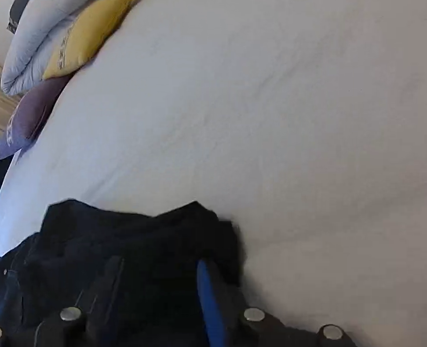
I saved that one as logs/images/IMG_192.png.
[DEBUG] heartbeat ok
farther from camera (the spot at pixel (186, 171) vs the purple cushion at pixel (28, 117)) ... purple cushion at pixel (28, 117)
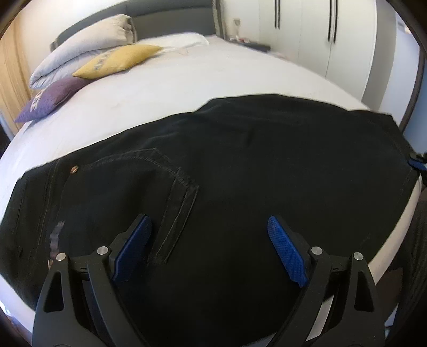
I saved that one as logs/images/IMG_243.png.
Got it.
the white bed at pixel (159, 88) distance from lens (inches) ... 14.5
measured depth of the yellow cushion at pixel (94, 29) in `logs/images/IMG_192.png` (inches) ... 27.9
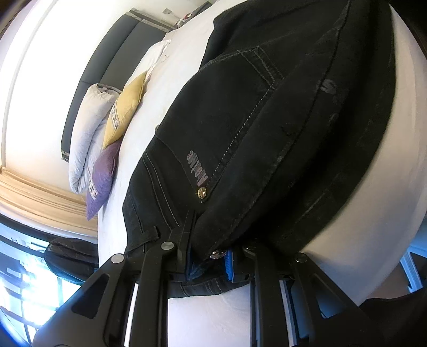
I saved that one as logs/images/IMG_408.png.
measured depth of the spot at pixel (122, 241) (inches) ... 18.4
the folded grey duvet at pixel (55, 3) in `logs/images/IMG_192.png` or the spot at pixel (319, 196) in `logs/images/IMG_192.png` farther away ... folded grey duvet at pixel (55, 3) in `logs/images/IMG_192.png`
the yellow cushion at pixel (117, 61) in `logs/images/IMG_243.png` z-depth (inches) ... 22.7
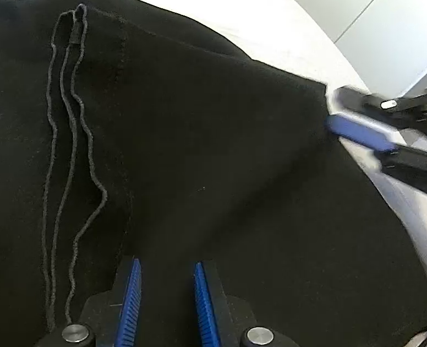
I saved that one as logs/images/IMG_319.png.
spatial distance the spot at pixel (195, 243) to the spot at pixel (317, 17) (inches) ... 63.7
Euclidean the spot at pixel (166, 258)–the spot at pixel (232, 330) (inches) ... 2.1
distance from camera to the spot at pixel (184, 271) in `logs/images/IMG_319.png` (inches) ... 5.1
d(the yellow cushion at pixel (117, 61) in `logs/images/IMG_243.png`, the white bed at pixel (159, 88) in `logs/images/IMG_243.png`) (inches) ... 20.2
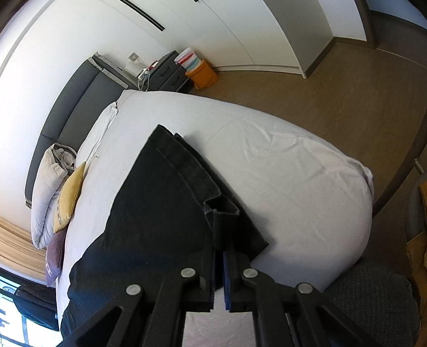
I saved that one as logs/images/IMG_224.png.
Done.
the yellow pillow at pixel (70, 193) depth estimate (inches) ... 33.1
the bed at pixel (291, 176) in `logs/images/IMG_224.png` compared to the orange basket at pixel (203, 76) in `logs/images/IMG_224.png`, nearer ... bed
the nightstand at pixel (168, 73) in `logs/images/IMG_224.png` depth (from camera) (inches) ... 60.4
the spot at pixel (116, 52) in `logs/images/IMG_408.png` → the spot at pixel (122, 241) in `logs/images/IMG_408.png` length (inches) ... 72.3
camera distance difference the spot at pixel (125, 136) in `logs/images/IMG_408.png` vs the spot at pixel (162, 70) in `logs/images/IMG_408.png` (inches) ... 5.8
